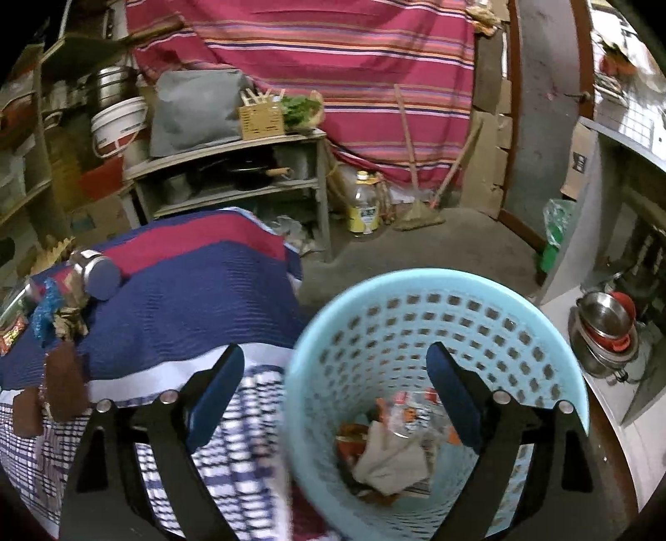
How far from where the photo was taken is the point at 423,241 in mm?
1247

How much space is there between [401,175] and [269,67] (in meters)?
0.916

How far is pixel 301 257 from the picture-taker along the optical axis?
45.56 inches

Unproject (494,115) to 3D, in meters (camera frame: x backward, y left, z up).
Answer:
(-1.135, -0.995, 0.984)

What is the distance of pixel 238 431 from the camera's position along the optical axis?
0.129 metres

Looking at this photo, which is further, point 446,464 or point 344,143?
point 344,143

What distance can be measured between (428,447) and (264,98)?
1052mm

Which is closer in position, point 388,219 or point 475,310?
point 475,310

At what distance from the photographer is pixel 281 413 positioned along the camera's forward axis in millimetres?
140

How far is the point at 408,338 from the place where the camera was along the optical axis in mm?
283

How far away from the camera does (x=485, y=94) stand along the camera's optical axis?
108.7 centimetres

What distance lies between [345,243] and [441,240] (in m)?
0.506

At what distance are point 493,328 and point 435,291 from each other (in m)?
0.082

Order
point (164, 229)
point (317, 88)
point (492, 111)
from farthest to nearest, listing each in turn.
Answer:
point (492, 111)
point (317, 88)
point (164, 229)

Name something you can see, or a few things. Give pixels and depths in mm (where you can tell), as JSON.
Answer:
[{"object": "clear crinkled wrapper", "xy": [410, 412]}, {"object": "pale blue perforated plastic basket", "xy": [416, 291], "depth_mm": 247}]

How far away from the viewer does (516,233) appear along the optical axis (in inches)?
50.93

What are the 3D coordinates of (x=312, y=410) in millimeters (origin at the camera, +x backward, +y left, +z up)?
(-166, 16, -99)

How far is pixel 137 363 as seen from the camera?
17.3 centimetres
